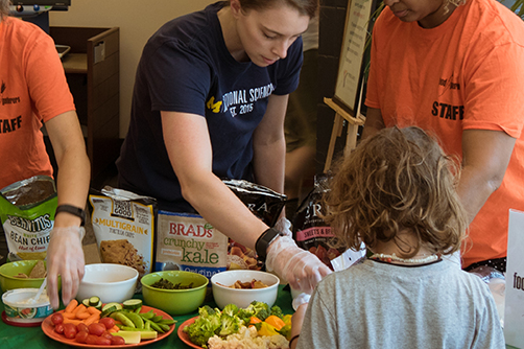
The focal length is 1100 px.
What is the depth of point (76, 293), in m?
2.480
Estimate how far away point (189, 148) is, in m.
2.531
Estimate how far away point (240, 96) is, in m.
2.739
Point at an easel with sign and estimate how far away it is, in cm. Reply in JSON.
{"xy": [352, 68], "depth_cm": 380.7}
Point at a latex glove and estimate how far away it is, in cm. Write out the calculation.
Position in the image: (64, 263)
Edge pixels: (58, 306), (69, 227)
Span in pixels = √((69 − 58)² + (306 − 227)²) = 80 px
Physical span ≈ 17.6 cm
Distance = focal length × physical span ÷ span in pixels = 1100 × 17.6 ÷ 80 = 242.0 cm
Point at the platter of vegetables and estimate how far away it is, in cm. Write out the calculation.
Position in the image: (108, 325)
Edge pixels: (41, 325), (175, 324)
Span in pixels = √((175 − 41)² + (325 − 324)²) = 134 px
Physical span ≈ 29.0 cm
Distance = focal length × physical span ÷ span in pixels = 1100 × 29.0 ÷ 134 = 238.1 cm
